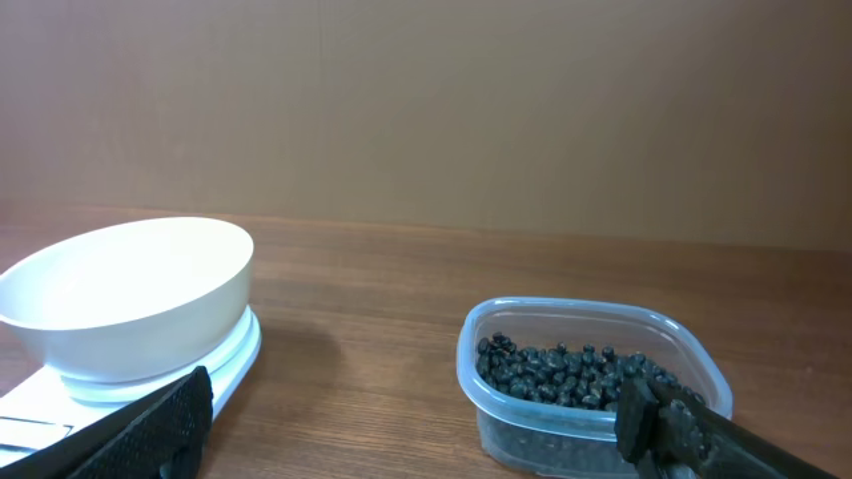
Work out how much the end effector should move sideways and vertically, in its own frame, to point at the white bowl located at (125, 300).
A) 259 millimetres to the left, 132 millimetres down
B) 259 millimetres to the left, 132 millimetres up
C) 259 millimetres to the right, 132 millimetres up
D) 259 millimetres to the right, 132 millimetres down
A
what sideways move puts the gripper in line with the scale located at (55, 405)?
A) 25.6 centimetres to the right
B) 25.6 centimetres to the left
B
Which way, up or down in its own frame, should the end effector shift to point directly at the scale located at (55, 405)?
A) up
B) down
B
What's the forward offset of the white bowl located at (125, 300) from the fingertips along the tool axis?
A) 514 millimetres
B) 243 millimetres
B
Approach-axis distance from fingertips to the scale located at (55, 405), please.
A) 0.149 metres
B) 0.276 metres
A
